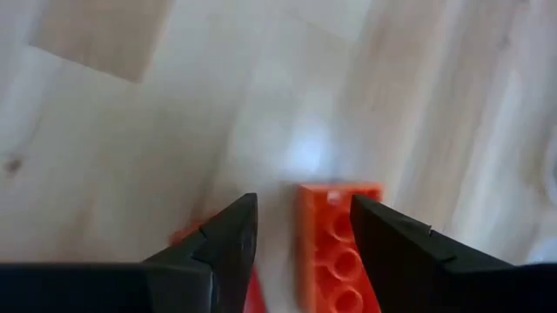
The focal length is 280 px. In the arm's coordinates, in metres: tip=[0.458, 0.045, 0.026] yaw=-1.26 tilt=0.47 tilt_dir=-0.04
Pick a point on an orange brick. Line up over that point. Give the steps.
Orange brick: pixel (335, 252)
Spot straight below the gripper: (300, 202)
Offset right in the image ≈ 0.014 m
Offset up in the image ≈ -0.020 m
Image right, in the arm's axes = (cos(yaw), sin(yaw)) = (cos(-1.26), sin(-1.26)) = (0.306, -0.952)
Image up, in the arm's axes = (-sin(yaw), cos(yaw)) = (0.952, 0.306)
Move = offset right * image right + offset up * image up = 0.014 * (0.306, -0.952) + (-0.020) * (0.952, 0.306) = (-0.015, -0.019) m
Target = tip + move = (0.458, 0.045) + (-0.015, -0.019) = (0.443, 0.026) m
Distance to move = sqrt((-0.015)^2 + (-0.019)^2) = 0.024 m
Lined up before the move (within 0.02 m)? 0.024 >= 0.02, so no
